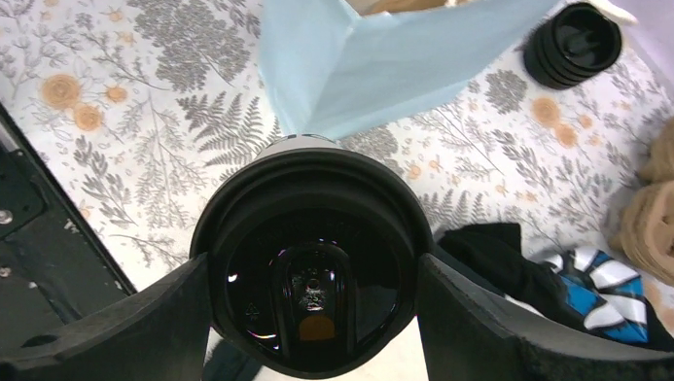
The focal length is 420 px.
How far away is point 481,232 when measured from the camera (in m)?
0.491

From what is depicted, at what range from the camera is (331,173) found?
0.139 meters

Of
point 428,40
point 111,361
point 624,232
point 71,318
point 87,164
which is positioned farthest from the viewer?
point 624,232

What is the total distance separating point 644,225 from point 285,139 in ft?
1.513

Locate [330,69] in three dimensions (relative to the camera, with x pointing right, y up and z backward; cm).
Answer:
(-0.5, 7.7, -27.2)

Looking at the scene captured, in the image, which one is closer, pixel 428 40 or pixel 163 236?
pixel 428 40

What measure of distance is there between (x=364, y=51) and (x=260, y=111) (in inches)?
9.73

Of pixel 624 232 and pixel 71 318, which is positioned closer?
pixel 71 318

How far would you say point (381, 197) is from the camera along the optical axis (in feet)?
0.465

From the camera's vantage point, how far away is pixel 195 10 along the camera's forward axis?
490 millimetres

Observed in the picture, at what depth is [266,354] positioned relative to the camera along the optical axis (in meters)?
0.141

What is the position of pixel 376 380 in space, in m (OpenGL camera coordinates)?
(0.027, -0.132, -0.286)

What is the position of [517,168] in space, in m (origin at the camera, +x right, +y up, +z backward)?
(0.223, 0.027, -0.534)

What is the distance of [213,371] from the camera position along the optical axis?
0.344 m

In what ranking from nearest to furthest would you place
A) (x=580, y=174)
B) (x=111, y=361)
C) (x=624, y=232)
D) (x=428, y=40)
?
(x=111, y=361) < (x=428, y=40) < (x=624, y=232) < (x=580, y=174)

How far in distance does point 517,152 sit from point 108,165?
0.479 m

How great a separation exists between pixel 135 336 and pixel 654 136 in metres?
0.697

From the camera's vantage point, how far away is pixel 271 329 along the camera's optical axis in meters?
0.141

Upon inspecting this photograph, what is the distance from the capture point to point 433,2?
0.386m

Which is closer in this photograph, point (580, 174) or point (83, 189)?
point (83, 189)

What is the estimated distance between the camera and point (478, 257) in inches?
16.56

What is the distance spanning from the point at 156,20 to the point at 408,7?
287 millimetres

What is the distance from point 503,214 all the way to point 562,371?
0.487m
